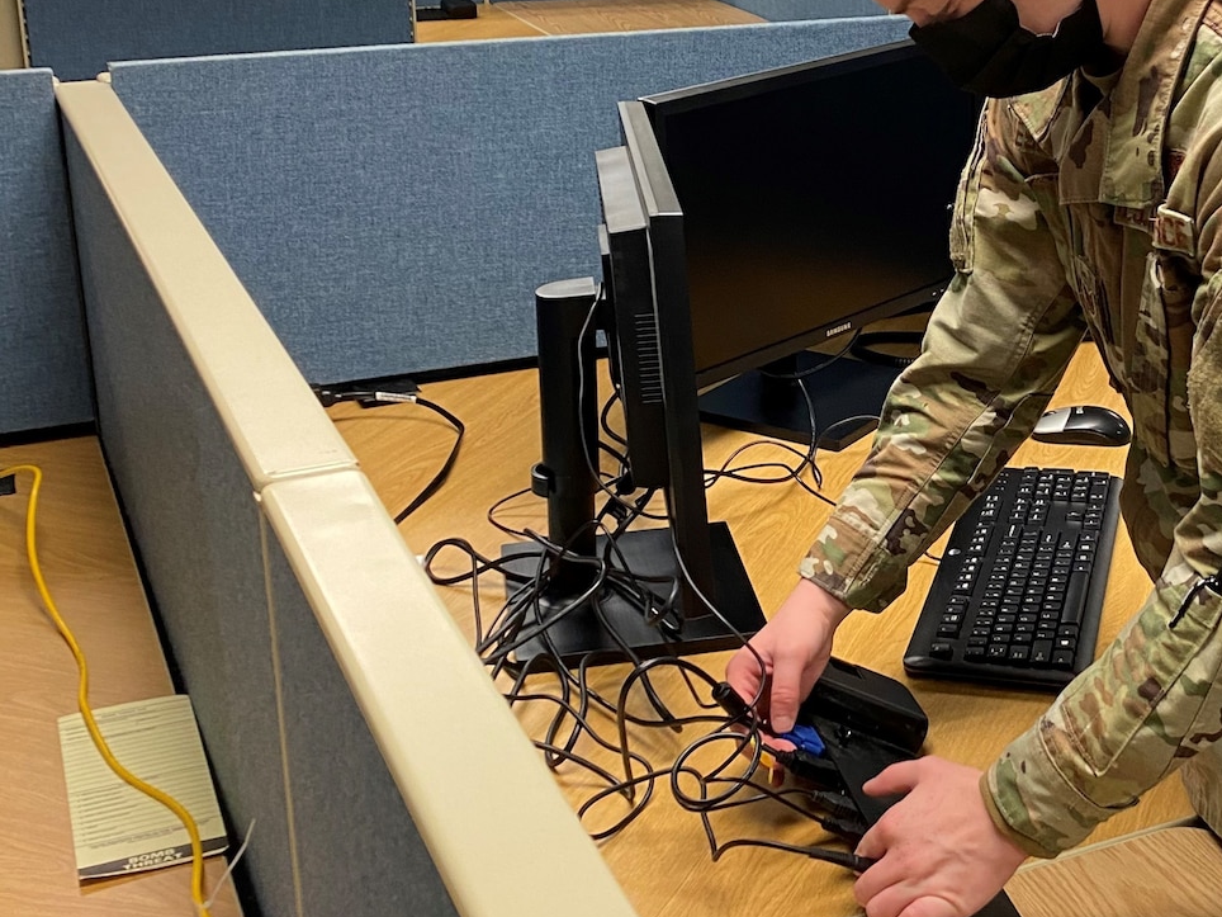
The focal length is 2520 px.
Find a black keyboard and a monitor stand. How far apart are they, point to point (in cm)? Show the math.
Black keyboard: pixel (1019, 582), depth ~ 202.9 cm
Monitor stand: pixel (624, 603), depth ~ 202.0 cm
Difference across the image ~ 31.7 cm
Depth difference = 202.9 - 202.0 = 0.9 cm
Distance = sqrt(difference across the image**2 + depth difference**2) = sqrt(31.7**2 + 0.9**2) = 31.7 cm
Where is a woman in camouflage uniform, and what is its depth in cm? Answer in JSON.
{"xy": [1209, 324], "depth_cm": 144.9}
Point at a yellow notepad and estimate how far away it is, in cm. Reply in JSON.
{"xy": [122, 806], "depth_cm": 177.9}
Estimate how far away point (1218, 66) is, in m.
1.497
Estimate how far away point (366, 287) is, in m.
2.497
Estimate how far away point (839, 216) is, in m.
2.418
